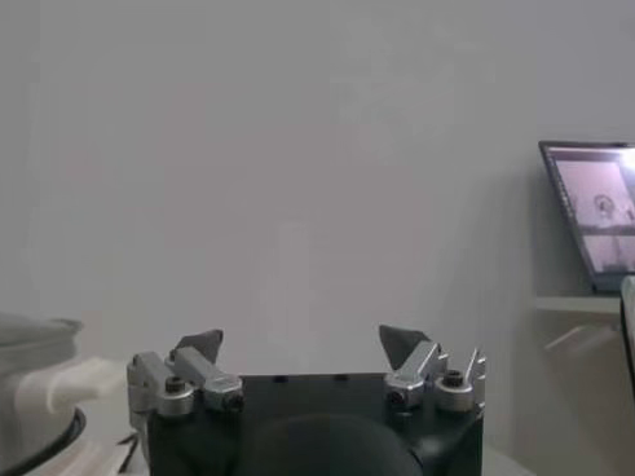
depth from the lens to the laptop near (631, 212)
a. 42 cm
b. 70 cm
b. 70 cm
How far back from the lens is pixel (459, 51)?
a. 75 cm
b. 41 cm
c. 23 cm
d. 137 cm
a. 75 cm
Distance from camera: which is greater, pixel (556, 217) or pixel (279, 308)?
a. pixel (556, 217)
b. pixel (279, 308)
a. pixel (556, 217)
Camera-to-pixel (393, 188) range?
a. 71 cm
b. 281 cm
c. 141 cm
a. 71 cm
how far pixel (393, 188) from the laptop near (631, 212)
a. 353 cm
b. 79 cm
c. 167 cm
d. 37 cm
d. 37 cm
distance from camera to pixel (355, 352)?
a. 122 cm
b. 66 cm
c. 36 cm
b. 66 cm
